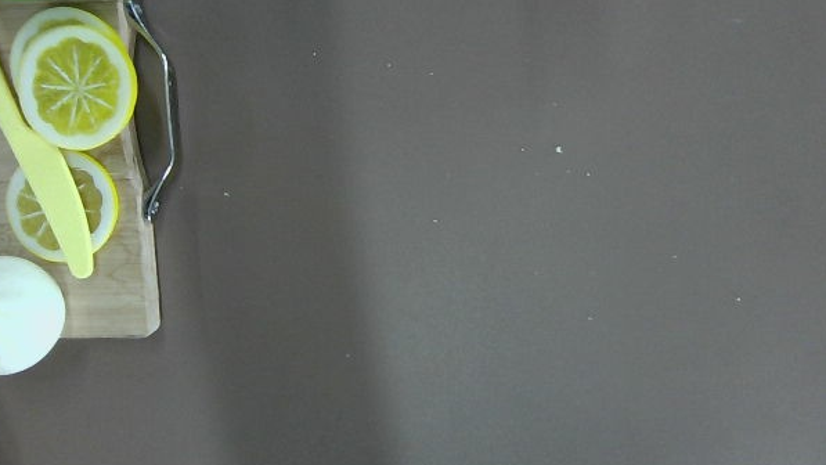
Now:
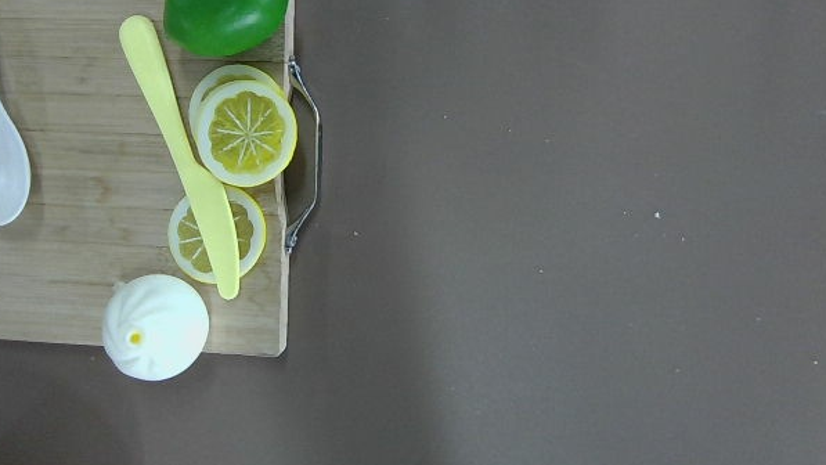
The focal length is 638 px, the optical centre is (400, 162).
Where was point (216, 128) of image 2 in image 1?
[41, 83]
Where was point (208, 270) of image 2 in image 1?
[56, 247]
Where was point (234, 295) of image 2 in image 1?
[89, 273]
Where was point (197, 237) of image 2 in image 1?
[38, 211]
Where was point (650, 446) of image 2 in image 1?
[565, 400]
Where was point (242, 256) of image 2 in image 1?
[93, 229]
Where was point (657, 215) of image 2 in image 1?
[559, 149]
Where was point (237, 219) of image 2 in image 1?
[82, 187]
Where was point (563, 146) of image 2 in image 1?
[450, 78]
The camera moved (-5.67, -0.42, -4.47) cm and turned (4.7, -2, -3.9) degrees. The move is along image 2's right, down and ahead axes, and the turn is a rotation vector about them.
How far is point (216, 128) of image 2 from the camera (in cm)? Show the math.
Same point in image 1: (41, 83)
Lens distortion: small
Corrected for the turn = (41, 83) rotated by (-4.7, 2, 3.9) degrees = (77, 114)
Parallax in x = 77 − 216 = -139 px
Pixels from centre = 77 − 400 = -323 px
Depth = (focal length × move right − pixels from centre × move ahead) / parallax = (638 × (-5.67) − (-323) × (-4.47)) / (-139) = (-3617.46 − 1443.81) / (-139) = -5061.27 / (-139) = 36.4 cm
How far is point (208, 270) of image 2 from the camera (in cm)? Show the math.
Same point in image 1: (56, 247)
Lens distortion: small
Corrected for the turn = (56, 247) rotated by (-4.7, 2, 3.9) degrees = (73, 276)
Parallax in x = 73 − 208 = -135 px
Pixels from centre = 73 − 400 = -327 px
Depth = (focal length × move right − pixels from centre × move ahead) / parallax = (638 × (-5.67) − (-327) × (-4.47)) / (-135) = (-3617.46 − 1461.69) / (-135) = -5079.15 / (-135) = 37.6 cm
